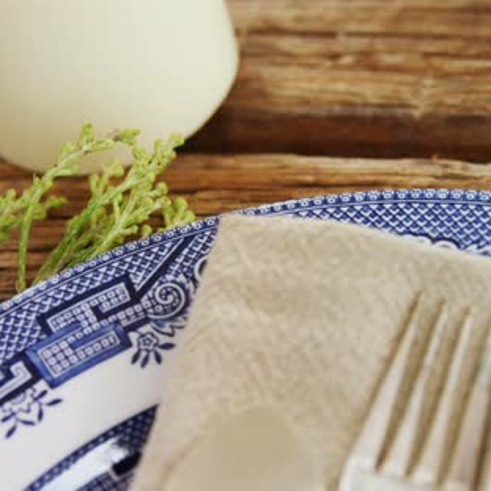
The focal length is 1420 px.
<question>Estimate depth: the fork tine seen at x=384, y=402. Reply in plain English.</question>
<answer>Seen from the camera, the fork tine seen at x=384, y=402 lies at a depth of 32.0 cm.</answer>
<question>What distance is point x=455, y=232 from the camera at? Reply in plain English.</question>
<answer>Point x=455, y=232 appears at a camera distance of 36.1 cm.</answer>
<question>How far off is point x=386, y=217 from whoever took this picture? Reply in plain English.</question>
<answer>Along the camera's viewing axis, point x=386, y=217 is 36.3 cm out.</answer>
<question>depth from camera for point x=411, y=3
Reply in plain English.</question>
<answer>Along the camera's viewing axis, point x=411, y=3 is 47.8 cm out.</answer>
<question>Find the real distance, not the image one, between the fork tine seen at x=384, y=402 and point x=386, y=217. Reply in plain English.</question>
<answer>The direct distance between the fork tine seen at x=384, y=402 and point x=386, y=217 works out to 6.0 cm.</answer>
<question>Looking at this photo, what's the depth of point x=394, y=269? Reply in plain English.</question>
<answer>The camera sees point x=394, y=269 at a depth of 33.7 cm.</answer>
